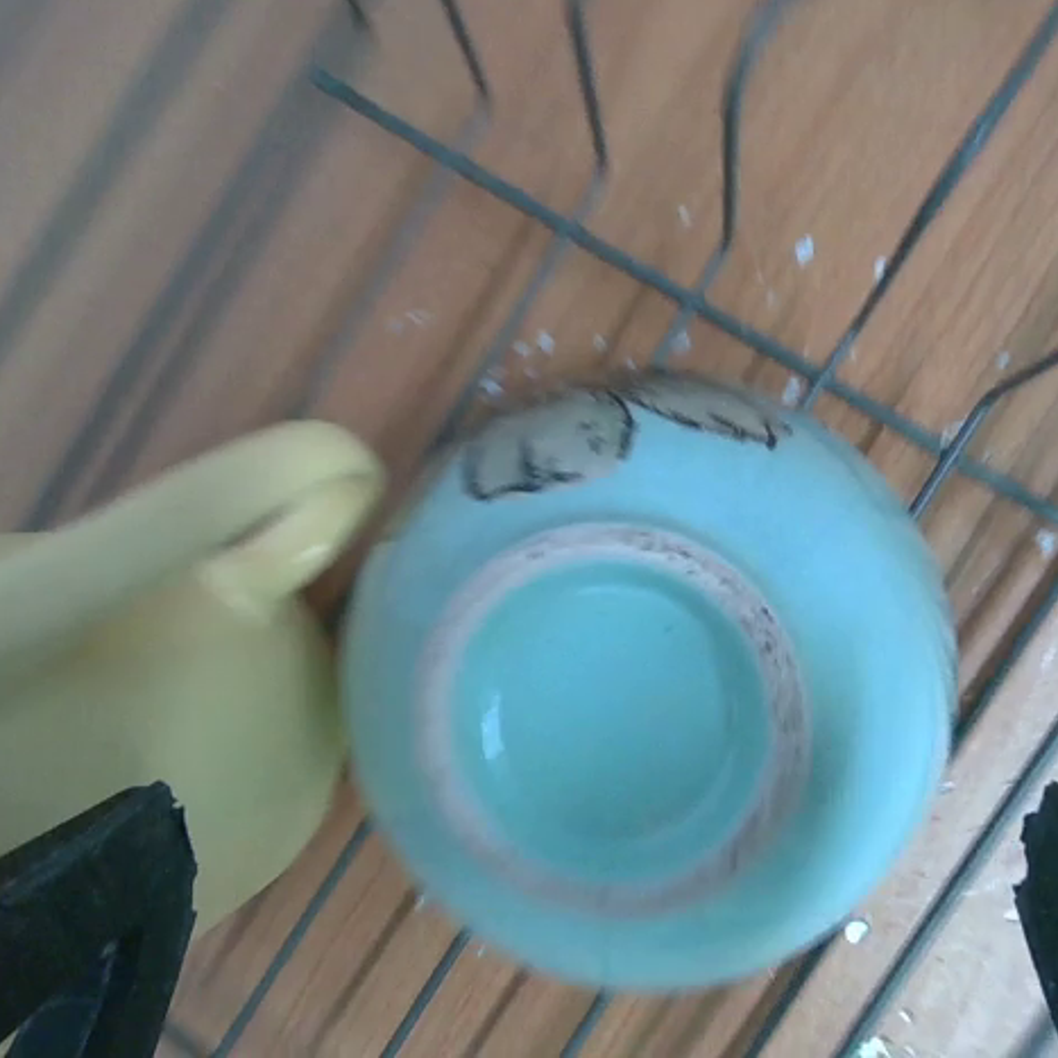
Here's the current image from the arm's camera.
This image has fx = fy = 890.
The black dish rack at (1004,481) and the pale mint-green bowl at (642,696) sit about 11.5cm from each other.
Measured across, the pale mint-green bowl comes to 10.1cm.
